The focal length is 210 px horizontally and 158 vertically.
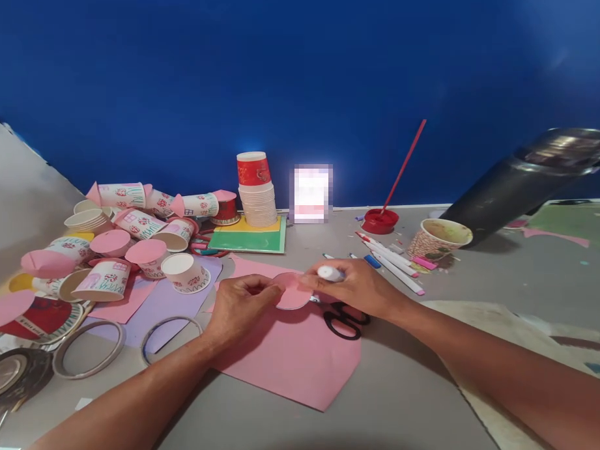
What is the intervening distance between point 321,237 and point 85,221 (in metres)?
0.475

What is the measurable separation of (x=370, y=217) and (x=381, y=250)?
99 mm

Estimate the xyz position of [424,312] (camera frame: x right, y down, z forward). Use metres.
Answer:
(0.126, 0.121, 0.245)

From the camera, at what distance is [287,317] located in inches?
12.07

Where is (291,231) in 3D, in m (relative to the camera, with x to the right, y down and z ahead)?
(-0.021, 0.020, 0.473)

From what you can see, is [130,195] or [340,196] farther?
[340,196]

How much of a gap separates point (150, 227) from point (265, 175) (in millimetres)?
251

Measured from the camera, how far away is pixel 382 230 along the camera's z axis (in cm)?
48.6

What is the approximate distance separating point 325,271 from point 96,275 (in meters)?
0.339

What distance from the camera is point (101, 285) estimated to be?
0.252 meters

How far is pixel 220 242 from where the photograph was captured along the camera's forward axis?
417mm

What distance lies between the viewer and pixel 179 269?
280 mm

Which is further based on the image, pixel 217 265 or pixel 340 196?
pixel 340 196

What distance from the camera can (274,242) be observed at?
0.448 metres

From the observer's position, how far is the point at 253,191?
0.404m

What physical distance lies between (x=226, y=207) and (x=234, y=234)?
80mm

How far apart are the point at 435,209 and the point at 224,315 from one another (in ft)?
1.877

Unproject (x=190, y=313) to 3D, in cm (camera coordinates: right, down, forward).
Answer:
(-16.7, 18.2, 28.8)

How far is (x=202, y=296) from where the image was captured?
31.5 centimetres

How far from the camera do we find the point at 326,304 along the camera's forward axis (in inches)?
13.02
